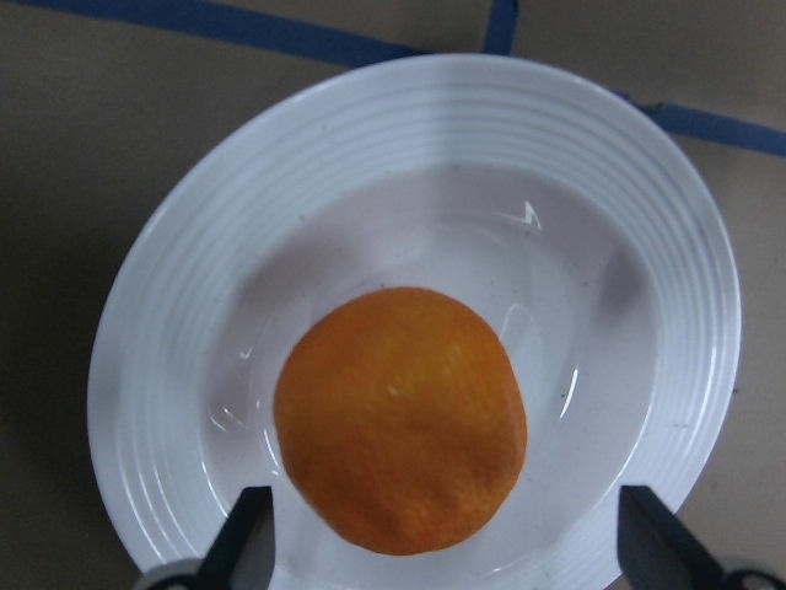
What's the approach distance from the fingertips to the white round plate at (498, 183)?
2.9 cm
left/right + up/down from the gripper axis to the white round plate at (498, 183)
2.0 cm right, 9.1 cm up
